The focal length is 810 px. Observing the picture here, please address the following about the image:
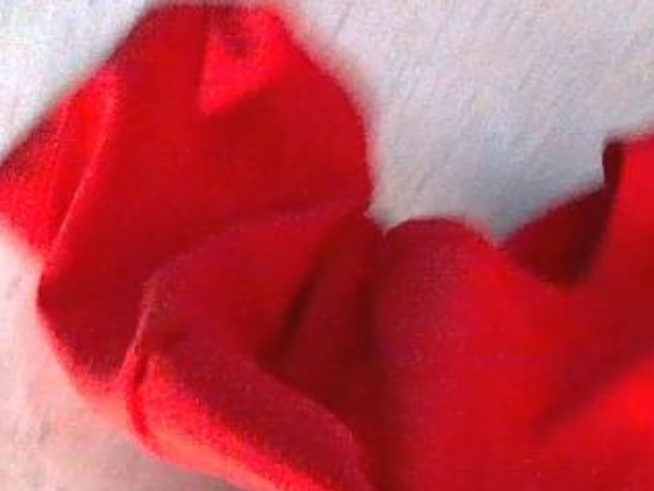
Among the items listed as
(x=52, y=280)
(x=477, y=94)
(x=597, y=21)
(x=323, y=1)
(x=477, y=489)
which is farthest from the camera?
(x=597, y=21)

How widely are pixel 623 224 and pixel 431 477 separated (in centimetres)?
11.6

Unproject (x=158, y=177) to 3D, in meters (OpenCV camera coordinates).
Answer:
(-0.055, -0.022, 0.274)

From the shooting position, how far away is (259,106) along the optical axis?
30.1 centimetres

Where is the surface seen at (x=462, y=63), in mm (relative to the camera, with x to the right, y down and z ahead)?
(60, -79, 352)

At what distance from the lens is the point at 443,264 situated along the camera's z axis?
0.228 meters

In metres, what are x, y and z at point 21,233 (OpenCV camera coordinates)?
(-0.098, -0.004, 0.269)

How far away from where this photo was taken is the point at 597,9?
1.279 feet

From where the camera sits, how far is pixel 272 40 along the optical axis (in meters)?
0.309

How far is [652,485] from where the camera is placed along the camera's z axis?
22.2 centimetres

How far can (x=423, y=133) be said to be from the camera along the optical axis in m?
0.339

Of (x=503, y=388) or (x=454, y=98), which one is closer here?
(x=503, y=388)

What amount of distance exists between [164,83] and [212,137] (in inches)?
0.94

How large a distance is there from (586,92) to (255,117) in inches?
6.75

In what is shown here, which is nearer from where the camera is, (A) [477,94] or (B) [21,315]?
(B) [21,315]

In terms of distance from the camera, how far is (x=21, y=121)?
27.7 cm

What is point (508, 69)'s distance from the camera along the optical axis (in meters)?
0.363

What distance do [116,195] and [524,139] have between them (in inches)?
7.28

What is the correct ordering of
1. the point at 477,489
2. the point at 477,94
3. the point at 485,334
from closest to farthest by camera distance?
the point at 477,489 < the point at 485,334 < the point at 477,94

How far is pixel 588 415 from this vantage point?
223 mm

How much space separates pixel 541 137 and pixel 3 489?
259 mm

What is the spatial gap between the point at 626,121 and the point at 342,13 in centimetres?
15.3

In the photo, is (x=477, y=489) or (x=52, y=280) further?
(x=52, y=280)
